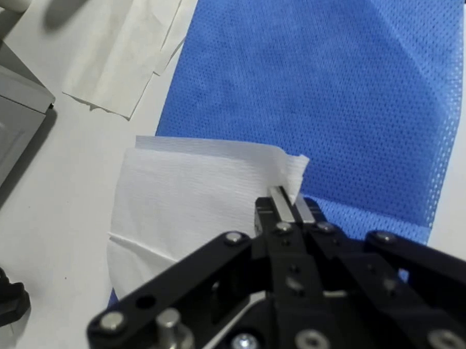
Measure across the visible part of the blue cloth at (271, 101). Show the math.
Physical size ~ 25.6 cm
Edge pixels: (167, 94), (459, 114)
Size in pixels = sqrt((459 - 167)**2 + (114 - 94)**2) = 293 px
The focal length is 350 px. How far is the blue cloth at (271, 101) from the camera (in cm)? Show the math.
Distance = focal length * physical size / size in pixels = 350 * 25.6 / 293 = 30.6 cm
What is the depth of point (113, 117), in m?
0.424
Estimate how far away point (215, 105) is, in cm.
35.4
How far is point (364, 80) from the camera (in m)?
0.278
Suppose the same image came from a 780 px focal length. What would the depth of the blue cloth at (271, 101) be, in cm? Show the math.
Distance = focal length * physical size / size in pixels = 780 * 25.6 / 293 = 68.2 cm
